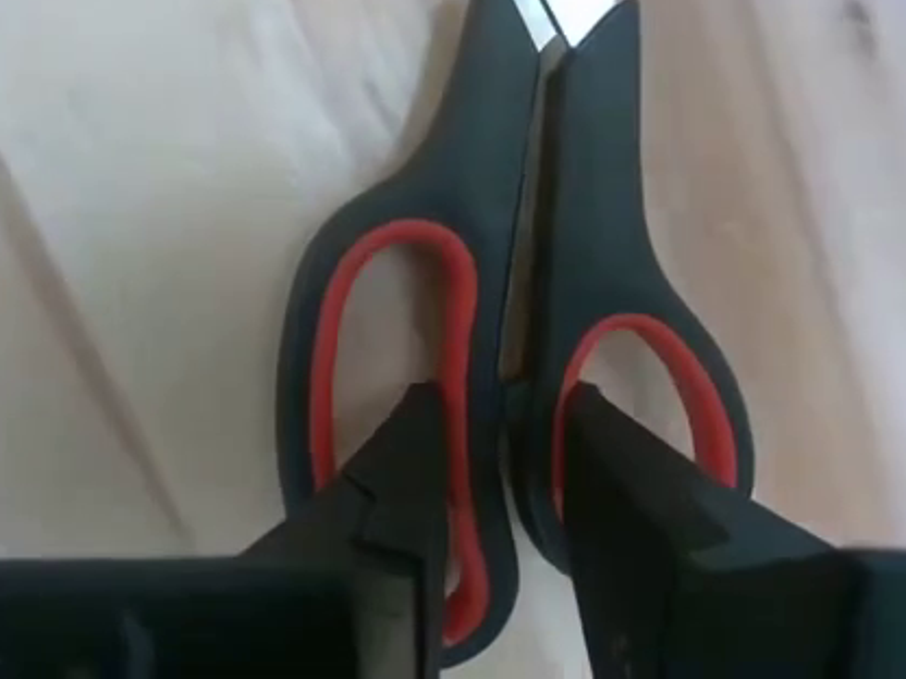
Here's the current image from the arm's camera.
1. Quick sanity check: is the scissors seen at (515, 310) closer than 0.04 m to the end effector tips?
yes
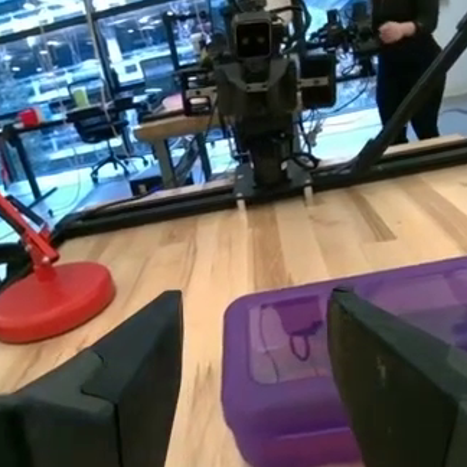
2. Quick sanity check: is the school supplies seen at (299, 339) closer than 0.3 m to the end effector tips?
yes
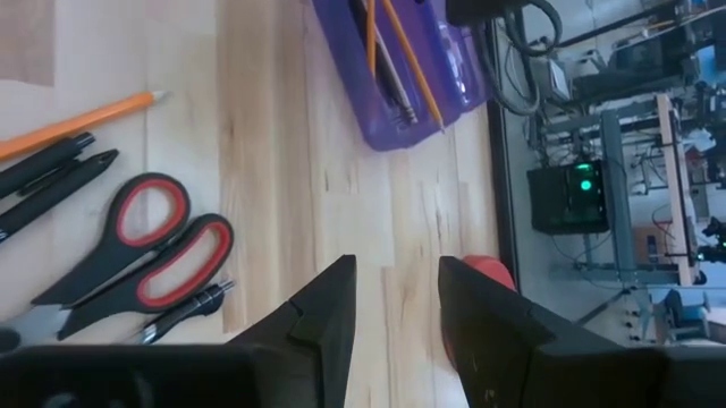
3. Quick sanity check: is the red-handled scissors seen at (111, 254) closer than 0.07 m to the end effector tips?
no
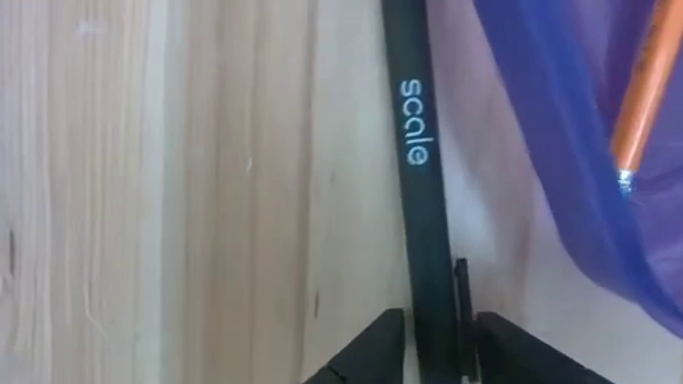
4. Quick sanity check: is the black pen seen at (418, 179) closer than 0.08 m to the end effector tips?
yes
